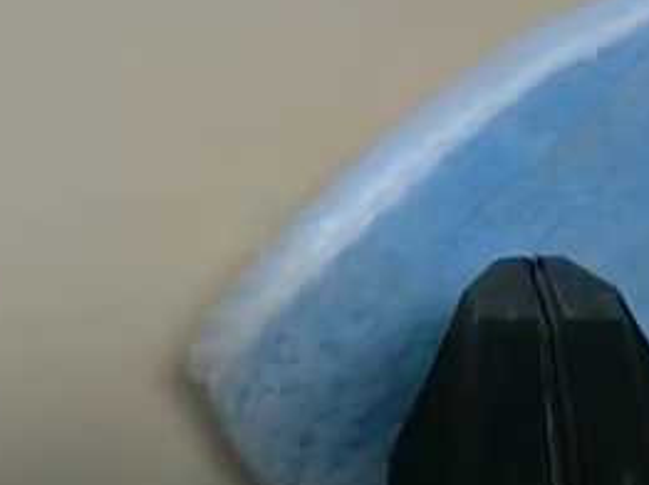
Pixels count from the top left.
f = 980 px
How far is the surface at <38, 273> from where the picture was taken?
7 inches
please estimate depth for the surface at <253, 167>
8 inches
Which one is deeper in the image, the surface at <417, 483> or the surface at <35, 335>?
the surface at <35, 335>
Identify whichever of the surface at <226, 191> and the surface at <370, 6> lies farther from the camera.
the surface at <370, 6>
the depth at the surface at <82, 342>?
7 inches
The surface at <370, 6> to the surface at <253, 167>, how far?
2 inches
